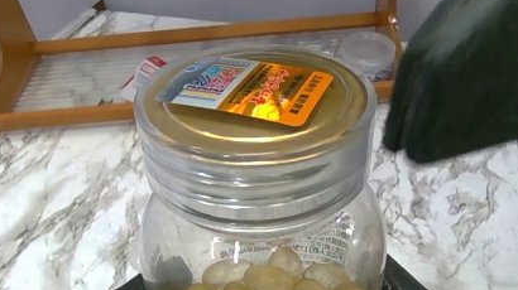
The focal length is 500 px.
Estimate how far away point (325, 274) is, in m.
0.087
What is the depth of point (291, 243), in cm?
8.2
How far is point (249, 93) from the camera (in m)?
0.078
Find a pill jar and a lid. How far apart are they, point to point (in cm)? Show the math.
Pill jar: at (262, 236), depth ≈ 7.7 cm
Lid: at (236, 173), depth ≈ 6.8 cm
Gap across the image ≈ 1.0 cm
Depth gap = 7.7 - 6.8 = 0.9 cm
Straight-line distance = √(gap across the image² + depth gap²) = √(1.0² + 0.9²) = 1.3 cm
